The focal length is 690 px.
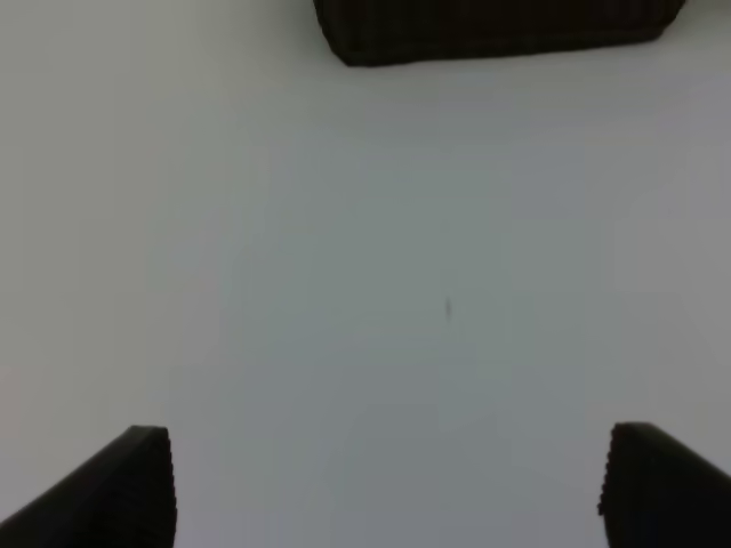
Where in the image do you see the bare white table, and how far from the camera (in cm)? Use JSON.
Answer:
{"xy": [344, 287], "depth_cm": 37.8}

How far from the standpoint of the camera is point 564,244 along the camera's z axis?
39.0cm

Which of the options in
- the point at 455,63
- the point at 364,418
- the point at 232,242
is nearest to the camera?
the point at 364,418

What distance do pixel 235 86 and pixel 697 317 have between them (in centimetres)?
31.0

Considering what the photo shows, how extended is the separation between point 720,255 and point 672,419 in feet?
0.35

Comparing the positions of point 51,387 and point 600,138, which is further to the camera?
point 600,138

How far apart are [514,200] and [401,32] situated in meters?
0.14

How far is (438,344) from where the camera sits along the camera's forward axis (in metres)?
0.36

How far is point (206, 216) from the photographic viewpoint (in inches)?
15.92

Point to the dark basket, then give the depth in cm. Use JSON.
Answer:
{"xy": [497, 27], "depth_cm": 45.7}

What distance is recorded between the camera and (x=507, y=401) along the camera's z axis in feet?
1.12

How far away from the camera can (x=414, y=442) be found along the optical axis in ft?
1.09

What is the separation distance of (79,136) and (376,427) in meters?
0.26

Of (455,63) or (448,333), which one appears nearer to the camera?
(448,333)

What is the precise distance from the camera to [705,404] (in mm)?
340

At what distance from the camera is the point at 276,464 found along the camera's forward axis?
0.33 m

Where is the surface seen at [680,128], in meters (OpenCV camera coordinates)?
(0.195, -0.089, 0.434)

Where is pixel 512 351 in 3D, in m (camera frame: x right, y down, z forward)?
(0.076, 0.041, 0.356)

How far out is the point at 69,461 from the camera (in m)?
0.33
